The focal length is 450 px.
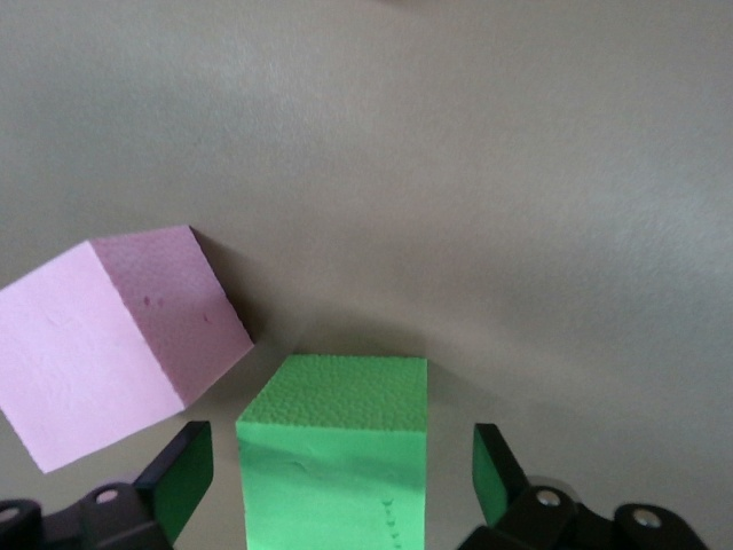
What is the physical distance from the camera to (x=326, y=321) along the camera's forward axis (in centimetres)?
19.1

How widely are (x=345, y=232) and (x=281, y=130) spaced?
4.8 cm

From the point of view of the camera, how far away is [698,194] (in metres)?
0.162

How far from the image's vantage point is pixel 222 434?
0.211 metres

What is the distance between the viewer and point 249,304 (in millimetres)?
194

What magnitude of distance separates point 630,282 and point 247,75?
170mm

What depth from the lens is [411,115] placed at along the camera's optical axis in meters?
0.169

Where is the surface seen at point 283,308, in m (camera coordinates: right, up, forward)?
(-0.037, -0.013, 0.192)

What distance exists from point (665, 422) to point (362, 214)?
0.152 m

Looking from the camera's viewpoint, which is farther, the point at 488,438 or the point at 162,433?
the point at 162,433

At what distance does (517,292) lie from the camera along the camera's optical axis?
17.8 centimetres

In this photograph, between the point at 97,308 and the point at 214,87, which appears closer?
the point at 97,308

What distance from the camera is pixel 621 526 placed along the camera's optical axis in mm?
94

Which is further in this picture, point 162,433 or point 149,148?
point 162,433

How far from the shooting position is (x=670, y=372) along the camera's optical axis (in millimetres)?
177

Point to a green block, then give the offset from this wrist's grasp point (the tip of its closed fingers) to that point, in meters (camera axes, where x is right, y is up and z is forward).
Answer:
[332, 453], offset (-0.001, 0.009, -0.028)

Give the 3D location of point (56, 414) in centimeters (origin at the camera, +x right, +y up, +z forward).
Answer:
(-10.4, -4.4, 14.5)

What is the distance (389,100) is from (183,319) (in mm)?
111
